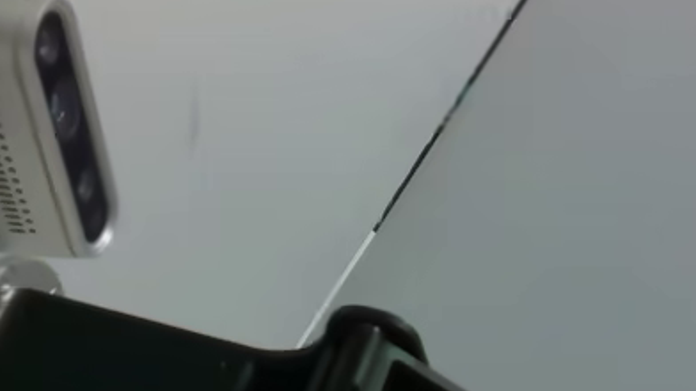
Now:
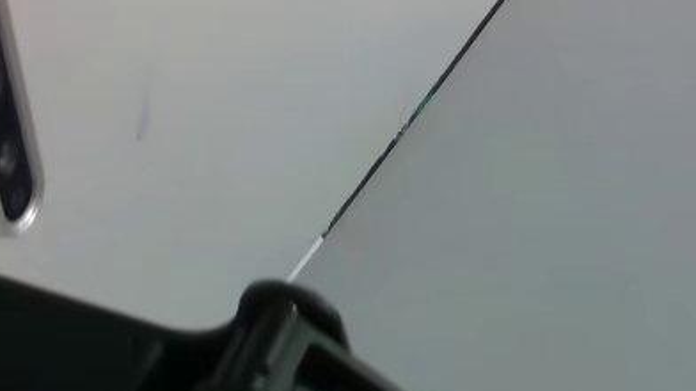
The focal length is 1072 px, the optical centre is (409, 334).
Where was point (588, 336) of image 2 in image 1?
[643, 314]
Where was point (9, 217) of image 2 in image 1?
[89, 239]
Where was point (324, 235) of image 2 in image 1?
[376, 228]
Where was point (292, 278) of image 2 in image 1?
[346, 275]
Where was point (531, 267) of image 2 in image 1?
[582, 249]
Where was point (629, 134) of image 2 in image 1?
[671, 110]
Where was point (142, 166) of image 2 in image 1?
[196, 177]
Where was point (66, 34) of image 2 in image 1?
[116, 56]
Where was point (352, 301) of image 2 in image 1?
[407, 294]
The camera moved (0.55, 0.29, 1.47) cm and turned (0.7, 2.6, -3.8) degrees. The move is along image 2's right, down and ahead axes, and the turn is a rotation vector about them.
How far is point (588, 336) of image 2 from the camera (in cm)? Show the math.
In image 1: (643, 314)
Lens distortion: small
Without the rotation = (643, 314) rotated by (-0.7, -2.6, 3.8) degrees = (593, 341)
Parallax in x = 593 - 588 = 5 px, too small to triangulate
Estimated depth ≈ 63.3 cm
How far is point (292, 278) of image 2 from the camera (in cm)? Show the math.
In image 1: (346, 275)
Lens distortion: small
Without the rotation = (346, 275) rotated by (-0.7, -2.6, 3.8) degrees = (301, 282)
Parallax in x = 301 - 292 = 9 px, too small to triangulate
Estimated depth ≈ 79.4 cm
